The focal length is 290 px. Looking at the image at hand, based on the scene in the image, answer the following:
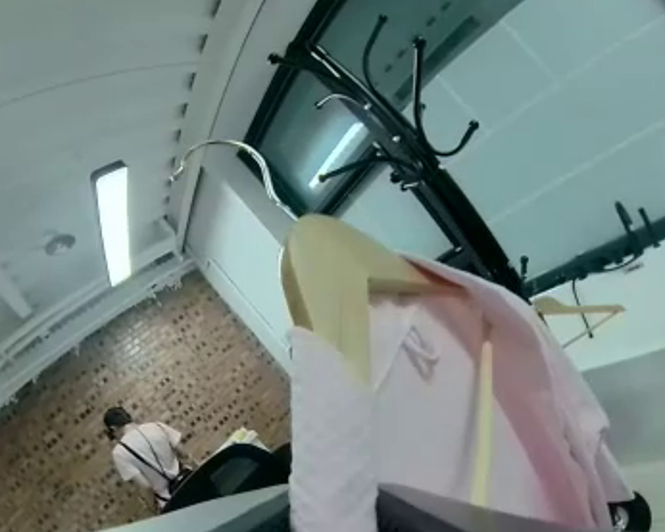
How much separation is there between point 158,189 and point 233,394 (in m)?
2.065

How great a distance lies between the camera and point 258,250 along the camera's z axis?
2352mm

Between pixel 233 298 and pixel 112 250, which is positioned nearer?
pixel 112 250

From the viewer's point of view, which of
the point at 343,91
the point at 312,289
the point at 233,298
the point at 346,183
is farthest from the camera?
the point at 233,298

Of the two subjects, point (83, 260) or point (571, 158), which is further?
point (83, 260)

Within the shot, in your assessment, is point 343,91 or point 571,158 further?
point 343,91

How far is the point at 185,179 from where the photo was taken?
92.85 inches

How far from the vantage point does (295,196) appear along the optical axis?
7.964 ft

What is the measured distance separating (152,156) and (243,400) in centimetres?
234.5

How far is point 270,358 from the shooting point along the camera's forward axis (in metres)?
3.064

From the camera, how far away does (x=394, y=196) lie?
1868mm

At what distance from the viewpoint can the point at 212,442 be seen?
7.502ft

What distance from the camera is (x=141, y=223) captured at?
251.5 cm

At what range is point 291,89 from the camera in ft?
6.616

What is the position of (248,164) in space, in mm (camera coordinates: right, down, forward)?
(-678, -858, 2407)

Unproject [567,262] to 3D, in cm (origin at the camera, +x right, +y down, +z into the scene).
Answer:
(130.7, -9.2, 139.5)

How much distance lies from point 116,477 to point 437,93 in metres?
3.597

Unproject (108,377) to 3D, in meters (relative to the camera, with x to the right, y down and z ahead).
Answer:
(-2.063, 0.896, 2.123)

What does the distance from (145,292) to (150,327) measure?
1.206ft

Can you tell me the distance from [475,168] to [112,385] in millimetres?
3232

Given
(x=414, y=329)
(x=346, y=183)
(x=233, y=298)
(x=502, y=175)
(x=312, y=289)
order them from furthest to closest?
(x=233, y=298)
(x=346, y=183)
(x=502, y=175)
(x=414, y=329)
(x=312, y=289)

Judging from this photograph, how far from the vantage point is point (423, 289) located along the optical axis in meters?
0.169

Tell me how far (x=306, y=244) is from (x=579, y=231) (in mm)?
1774
